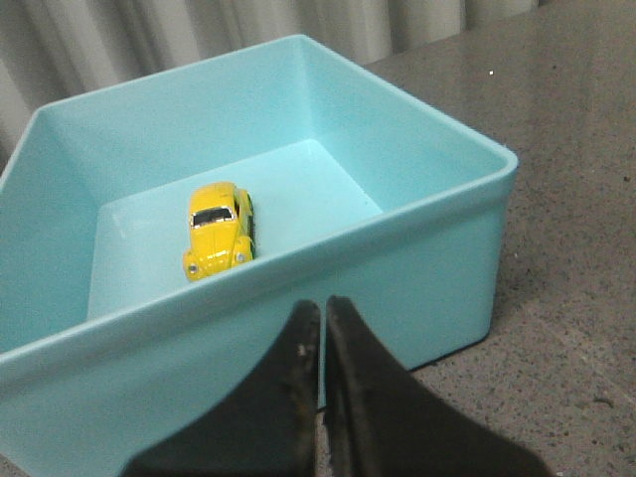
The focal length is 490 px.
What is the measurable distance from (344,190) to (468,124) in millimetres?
152

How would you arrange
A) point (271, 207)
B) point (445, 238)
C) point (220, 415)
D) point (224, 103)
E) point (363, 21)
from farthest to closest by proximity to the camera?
point (363, 21)
point (224, 103)
point (271, 207)
point (445, 238)
point (220, 415)

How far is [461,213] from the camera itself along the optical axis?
0.196 meters

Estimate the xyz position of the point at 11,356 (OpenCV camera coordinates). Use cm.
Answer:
(-10.0, 4.5, 16.2)

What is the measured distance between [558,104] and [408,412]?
468 mm

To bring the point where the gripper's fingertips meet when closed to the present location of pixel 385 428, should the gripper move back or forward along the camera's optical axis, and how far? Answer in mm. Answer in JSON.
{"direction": "back", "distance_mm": 56}

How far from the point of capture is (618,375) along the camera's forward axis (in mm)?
225

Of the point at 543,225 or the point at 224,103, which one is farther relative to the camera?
the point at 224,103

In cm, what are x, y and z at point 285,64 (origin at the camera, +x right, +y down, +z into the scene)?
(-2.9, -13.7, 43.6)

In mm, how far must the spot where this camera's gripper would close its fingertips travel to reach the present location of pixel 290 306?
76

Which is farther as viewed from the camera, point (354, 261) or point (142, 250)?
point (142, 250)

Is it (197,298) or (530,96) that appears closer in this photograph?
(197,298)

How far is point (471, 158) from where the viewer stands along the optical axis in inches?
8.97

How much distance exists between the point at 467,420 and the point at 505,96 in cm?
48.7

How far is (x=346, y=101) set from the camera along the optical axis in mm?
363

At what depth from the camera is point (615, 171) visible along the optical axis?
0.356m

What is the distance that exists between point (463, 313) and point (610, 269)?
0.108 m

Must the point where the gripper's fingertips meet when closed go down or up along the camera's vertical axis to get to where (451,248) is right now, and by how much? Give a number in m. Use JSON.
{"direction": "up", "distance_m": 0.020}

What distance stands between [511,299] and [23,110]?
0.544 metres

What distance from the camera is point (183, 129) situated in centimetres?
43.8

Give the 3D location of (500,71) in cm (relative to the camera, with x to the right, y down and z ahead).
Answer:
(20.5, -16.6, 55.7)

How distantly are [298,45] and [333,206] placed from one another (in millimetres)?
156

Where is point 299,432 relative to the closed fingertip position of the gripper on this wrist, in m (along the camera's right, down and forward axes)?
(-0.002, -0.007, -0.057)

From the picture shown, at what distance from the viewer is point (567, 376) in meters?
0.230

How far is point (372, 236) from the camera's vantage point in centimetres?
18.6

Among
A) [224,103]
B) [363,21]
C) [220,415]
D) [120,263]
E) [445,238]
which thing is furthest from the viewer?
[363,21]

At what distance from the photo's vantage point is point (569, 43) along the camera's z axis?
1.930 feet
